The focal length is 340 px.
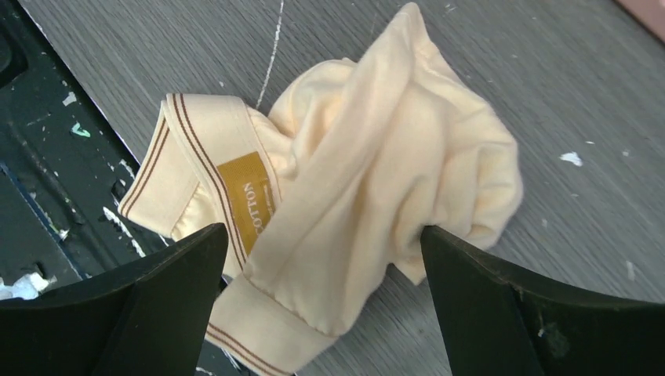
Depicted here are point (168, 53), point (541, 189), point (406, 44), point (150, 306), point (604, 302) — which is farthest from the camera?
point (168, 53)

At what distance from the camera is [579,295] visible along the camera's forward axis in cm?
7.3

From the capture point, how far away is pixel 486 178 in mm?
149

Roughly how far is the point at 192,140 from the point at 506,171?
14.7cm

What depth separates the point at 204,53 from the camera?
7.91 inches

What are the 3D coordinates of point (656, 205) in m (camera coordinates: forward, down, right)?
(0.177, 0.007, 0.173)

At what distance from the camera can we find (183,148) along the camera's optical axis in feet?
0.553

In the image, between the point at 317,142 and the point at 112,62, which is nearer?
the point at 317,142

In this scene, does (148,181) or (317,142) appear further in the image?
(148,181)

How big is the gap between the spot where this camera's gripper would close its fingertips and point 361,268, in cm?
2.5

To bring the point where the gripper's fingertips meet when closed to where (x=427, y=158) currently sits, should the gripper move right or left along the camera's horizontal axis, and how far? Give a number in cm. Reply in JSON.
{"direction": "right", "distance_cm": 4.5}

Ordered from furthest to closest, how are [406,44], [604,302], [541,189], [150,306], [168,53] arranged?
[168,53], [541,189], [406,44], [150,306], [604,302]

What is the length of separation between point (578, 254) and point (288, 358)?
16.1 cm

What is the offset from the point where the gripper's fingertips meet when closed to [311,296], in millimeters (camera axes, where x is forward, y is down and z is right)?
(7, 30, -5)

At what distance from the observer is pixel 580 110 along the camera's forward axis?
182 mm

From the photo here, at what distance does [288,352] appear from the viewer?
164 millimetres

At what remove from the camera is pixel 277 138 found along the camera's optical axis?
0.162m

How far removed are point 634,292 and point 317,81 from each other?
196 mm

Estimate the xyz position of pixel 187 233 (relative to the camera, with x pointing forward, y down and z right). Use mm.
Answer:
(191, 24, -79)

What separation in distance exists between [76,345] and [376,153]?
114 millimetres

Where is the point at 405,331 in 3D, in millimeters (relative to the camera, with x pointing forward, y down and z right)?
(184, 76, 42)

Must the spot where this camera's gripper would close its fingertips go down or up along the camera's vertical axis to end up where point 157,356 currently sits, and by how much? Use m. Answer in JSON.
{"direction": "down", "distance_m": 0.026}

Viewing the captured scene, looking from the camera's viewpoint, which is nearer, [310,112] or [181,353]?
[181,353]

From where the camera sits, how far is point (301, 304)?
0.158m

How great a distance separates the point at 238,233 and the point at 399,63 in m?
0.111

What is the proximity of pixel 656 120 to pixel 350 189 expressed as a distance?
173mm

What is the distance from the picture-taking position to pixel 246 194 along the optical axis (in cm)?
16.9
